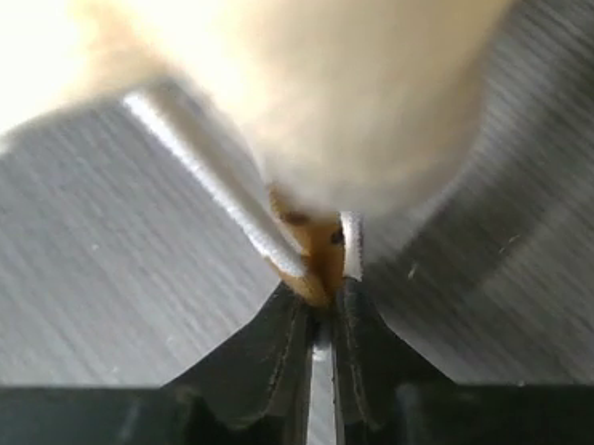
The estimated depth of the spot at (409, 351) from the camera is four inches.
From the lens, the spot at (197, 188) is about seven inches away.
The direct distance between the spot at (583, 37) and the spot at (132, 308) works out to six inches.
